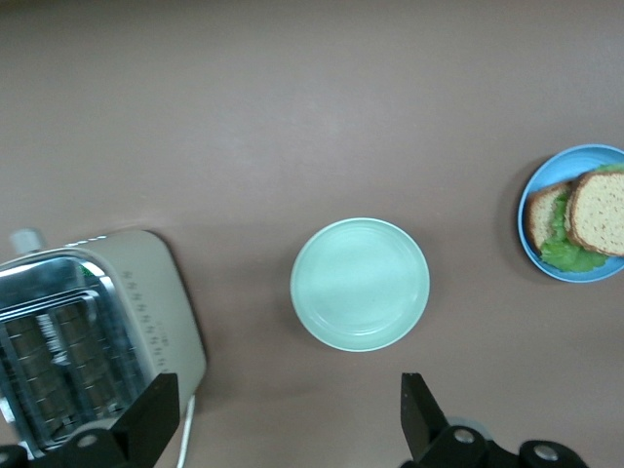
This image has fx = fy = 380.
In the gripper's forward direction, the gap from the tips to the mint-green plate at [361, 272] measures 15.4 inches.
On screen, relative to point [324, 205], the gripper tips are lower.
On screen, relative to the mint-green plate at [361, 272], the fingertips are lower.
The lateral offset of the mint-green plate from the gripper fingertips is 3.1 inches right.
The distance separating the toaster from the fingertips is 11.9 inches.
